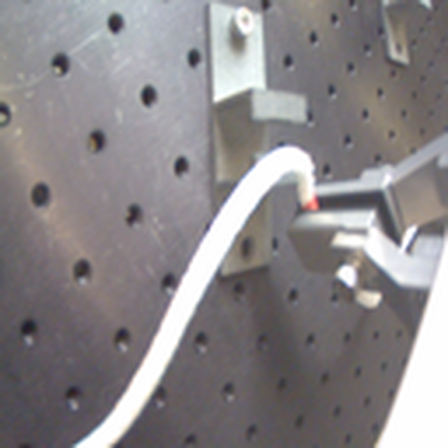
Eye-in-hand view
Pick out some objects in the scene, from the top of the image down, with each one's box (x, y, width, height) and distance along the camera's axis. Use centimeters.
metal bracket: [382, 0, 48, 66]; 22.9 cm
metal bracket: [210, 4, 94, 272]; 13.0 cm
metal screw: [231, 7, 25, 31]; 14.7 cm

